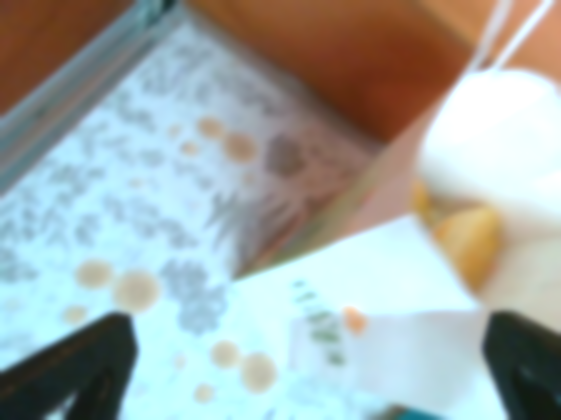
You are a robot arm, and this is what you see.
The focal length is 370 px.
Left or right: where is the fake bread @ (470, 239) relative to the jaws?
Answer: right
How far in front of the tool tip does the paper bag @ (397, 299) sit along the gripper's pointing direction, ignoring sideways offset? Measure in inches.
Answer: 3.6
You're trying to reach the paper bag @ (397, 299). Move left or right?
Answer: right
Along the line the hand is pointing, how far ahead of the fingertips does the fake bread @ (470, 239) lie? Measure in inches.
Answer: 8.5
